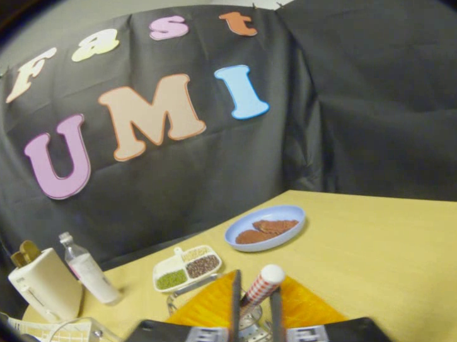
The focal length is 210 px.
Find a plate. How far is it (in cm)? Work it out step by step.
Pixel: (279, 212)
Edges: (227, 241), (305, 215)
Size in the image = sqrt((305 - 227)^2 + (241 - 215)^2) = 82 px
True size ≈ 20.1 cm
Depth = focal length * true size / size in the image = 210 * 20.1 / 82 = 51.5 cm
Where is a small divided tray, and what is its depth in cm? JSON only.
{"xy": [184, 262], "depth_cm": 42.4}
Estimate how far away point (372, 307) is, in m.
0.18
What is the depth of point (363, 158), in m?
0.92
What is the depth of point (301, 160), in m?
0.96
